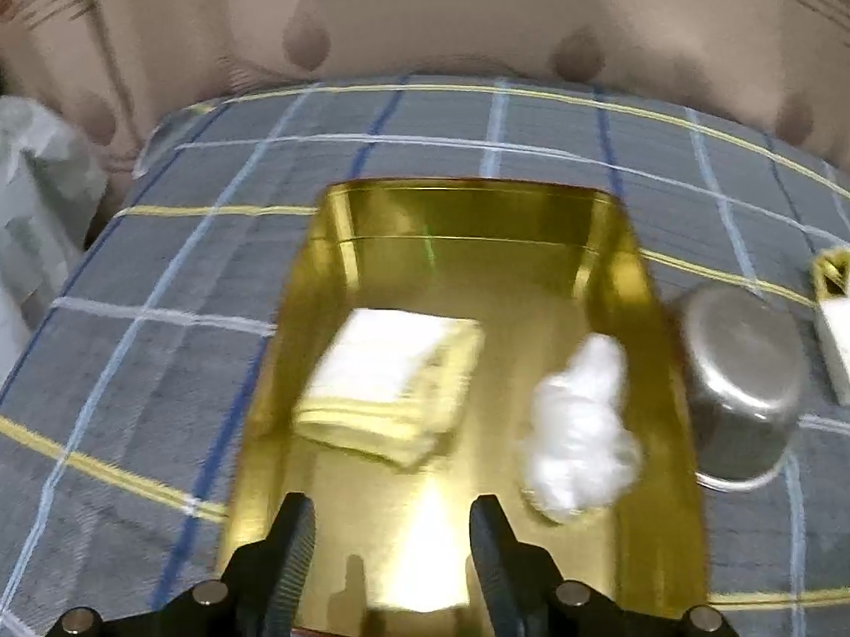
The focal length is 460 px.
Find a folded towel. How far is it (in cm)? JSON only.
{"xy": [390, 381], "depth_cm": 19.3}
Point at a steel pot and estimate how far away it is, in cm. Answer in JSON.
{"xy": [742, 381], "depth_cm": 17.1}
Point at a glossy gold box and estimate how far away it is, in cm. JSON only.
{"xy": [675, 463], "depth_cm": 15.7}
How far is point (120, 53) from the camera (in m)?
0.344
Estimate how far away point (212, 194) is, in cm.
34.6
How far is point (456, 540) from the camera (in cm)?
18.9
